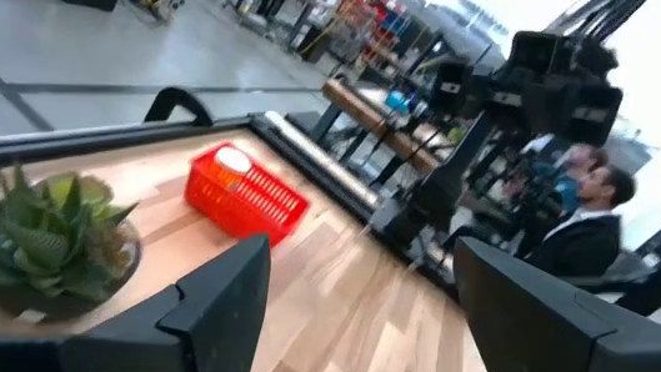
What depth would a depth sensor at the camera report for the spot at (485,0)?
4.36 m
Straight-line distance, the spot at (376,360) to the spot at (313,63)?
4.74 m
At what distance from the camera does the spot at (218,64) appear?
3.87 m
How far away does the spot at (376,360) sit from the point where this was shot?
0.48 m
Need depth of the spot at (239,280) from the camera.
0.08 m
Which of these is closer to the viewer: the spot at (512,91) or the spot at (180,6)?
The spot at (512,91)
